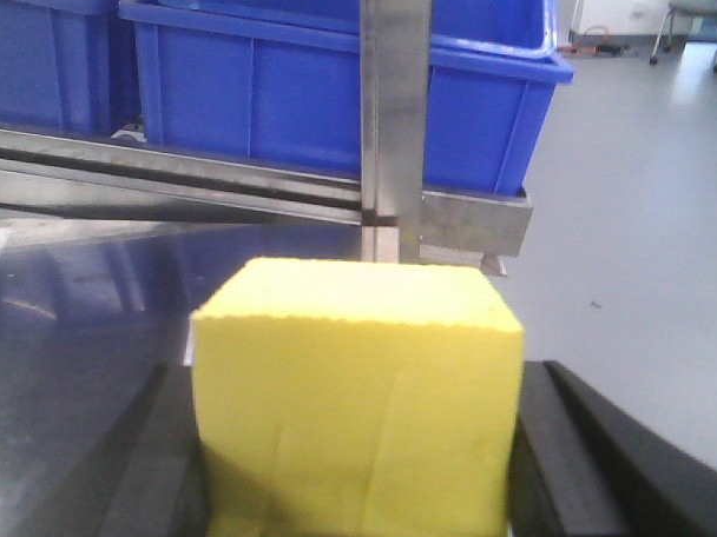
dist the spot at (705, 134) to the spot at (239, 495)? (in centimeters) Digits only.
=> 332.2
Looking at this photo, what's the depth of the spot at (705, 134)? (in centimeters) Digits only.
=> 285.6
Give me the range from the camera to the spot at (636, 400). (in centimeters) Digits only.
=> 136.8
What distance separates the spot at (480, 307) from the spot at (561, 501)? (in centimeters) Digits only.
=> 2.9
Guess how far the spot at (671, 177) is from the lens. (in centimeters) Digits only.
=> 243.1
So how far away from us is the spot at (480, 307) in this picture? (in centimeters) Digits only.
=> 9.3
